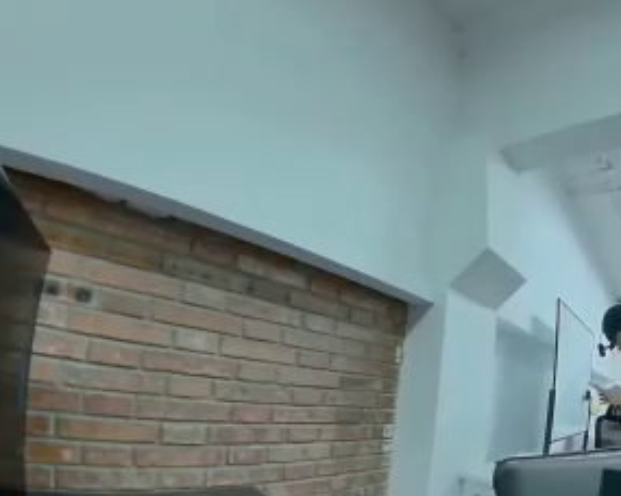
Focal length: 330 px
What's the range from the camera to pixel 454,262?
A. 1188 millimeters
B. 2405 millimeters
A
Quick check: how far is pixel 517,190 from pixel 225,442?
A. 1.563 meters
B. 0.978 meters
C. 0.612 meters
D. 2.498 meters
A
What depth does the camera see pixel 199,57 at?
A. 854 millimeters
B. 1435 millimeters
A
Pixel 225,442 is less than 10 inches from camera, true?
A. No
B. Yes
A
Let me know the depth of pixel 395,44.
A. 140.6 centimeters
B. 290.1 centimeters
A
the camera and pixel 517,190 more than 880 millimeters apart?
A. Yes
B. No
A
